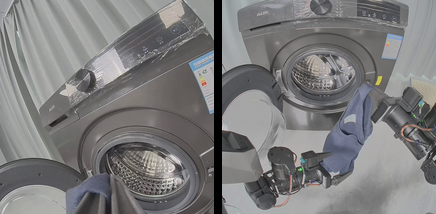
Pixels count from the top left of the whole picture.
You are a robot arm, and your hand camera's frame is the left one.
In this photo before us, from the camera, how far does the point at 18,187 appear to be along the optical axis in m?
0.28

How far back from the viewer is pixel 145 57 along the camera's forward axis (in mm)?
231

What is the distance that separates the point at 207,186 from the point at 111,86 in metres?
0.37

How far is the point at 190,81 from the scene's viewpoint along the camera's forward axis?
20.8cm

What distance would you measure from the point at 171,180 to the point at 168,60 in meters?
0.59

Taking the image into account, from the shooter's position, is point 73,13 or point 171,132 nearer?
point 171,132

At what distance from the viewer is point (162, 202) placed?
347 mm

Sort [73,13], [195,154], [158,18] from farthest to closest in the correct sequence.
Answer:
[73,13], [195,154], [158,18]

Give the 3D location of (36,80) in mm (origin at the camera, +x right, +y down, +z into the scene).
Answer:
(-799, -311, 1249)

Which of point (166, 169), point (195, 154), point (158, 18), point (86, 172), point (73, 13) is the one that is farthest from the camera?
point (73, 13)

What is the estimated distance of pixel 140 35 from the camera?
23.3 cm

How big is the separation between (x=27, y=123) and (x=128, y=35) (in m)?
1.59

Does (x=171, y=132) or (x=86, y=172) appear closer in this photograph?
(x=171, y=132)

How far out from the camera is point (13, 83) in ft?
4.56

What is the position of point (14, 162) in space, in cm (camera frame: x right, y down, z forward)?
(-29.5, 17.6, 30.3)

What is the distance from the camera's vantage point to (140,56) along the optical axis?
0.24 metres

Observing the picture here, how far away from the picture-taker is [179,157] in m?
0.25

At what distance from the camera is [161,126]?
0.869 ft

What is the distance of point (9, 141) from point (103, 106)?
2.77m

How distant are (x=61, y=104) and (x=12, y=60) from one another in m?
1.65

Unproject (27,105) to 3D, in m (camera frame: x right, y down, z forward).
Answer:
(-0.973, -0.029, 1.313)

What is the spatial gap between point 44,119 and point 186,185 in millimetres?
574

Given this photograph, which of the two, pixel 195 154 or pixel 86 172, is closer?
pixel 195 154
